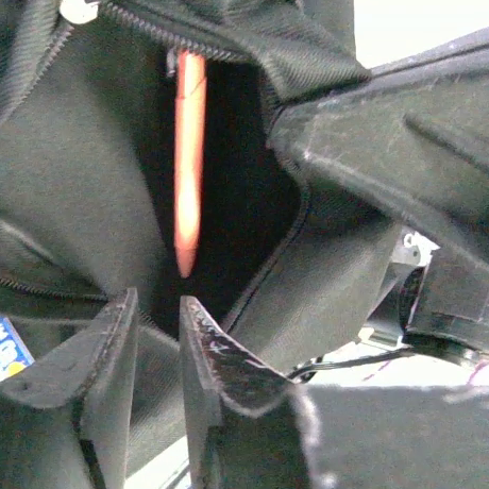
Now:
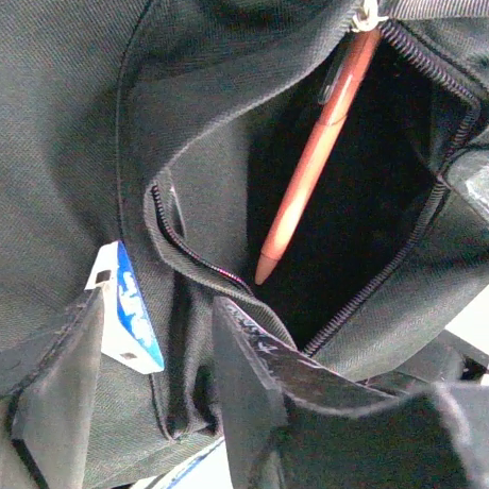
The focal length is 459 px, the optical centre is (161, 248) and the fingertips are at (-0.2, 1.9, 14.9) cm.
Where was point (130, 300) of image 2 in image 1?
out of view
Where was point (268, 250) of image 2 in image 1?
[178, 242]
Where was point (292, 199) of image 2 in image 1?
[180, 185]
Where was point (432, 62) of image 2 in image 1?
[167, 31]
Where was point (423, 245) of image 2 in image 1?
[316, 210]
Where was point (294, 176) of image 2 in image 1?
[176, 160]
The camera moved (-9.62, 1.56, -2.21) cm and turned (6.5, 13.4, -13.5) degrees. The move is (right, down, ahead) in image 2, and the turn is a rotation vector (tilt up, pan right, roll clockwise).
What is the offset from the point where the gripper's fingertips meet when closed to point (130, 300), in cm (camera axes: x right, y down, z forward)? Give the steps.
Same point in image 1: out of view, so can't triangulate
Depth by eye: about 16.8 cm
Right of the camera = (x - centre x) * depth / focal length = (130 - 161) * 16.8 / 459 = -1.1 cm
Down from the camera = (y - centre y) * depth / focal length = (300 - 248) * 16.8 / 459 = 1.9 cm
Offset = (right, down, depth) - fingertips = (-1.1, 1.9, 16.8) - (-0.2, 1.9, 14.9) = (-0.9, 0.0, 1.9) cm
Would the fingertips close on that exact spot? maybe
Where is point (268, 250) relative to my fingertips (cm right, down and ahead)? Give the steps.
Same point in image 1: (178, 242)
Lens distortion: small
Without the rotation = (178, 242) rotated by (-6.5, -13.4, 13.5) degrees = (65, 286)
Shift in x = 65 - 268 = -203 px
Pixels from centre = 65 - 161 = -96 px
Depth = (focal length * move right - pixels from centre * move ahead) / shift = (459 * (-9.62) - (-96) * (-2.21)) / (-203) = (-4415.58 - 212.16) / (-203) = -4627.74 / (-203) = 22.8 cm
Right of the camera = (x - centre x) * depth / focal length = (268 - 161) * 22.8 / 459 = 5.3 cm
Down from the camera = (y - centre y) * depth / focal length = (250 - 248) * 22.8 / 459 = 0.1 cm
Offset = (right, down, depth) - fingertips = (5.3, 0.1, 22.8) - (-0.2, 1.9, 14.9) = (5.5, -1.8, 7.9) cm
Would the fingertips close on that exact spot? no
